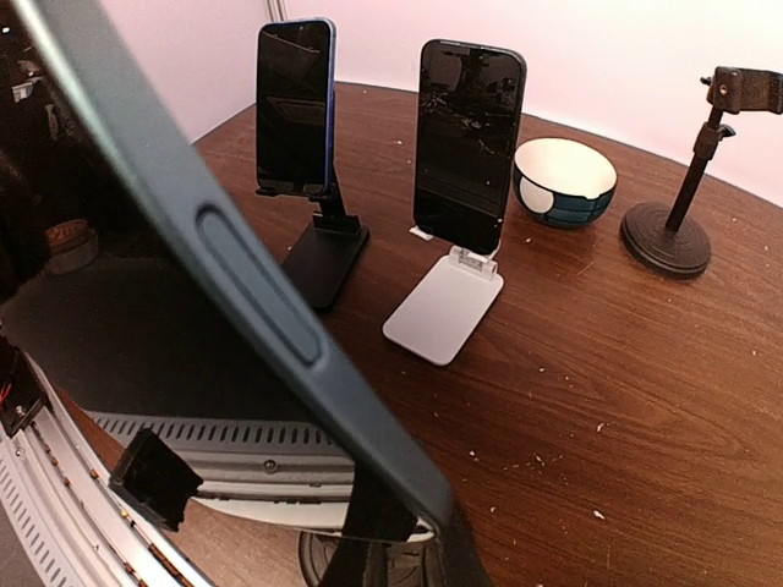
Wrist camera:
- the phone near (471, 84) target offset from the jaw tips: right: 4.3 cm / up: 11.0 cm / forward: 20.2 cm
- the white stand near (442, 312) sideways correction: right: 3.6 cm
- the white stand near (442, 312) approach depth from the jaw tips: 25.7 cm
- the thin stand near (319, 263) depth along approach from fingertips: 31.9 cm
- the thin stand near (319, 263) horizontal side vs hand: left
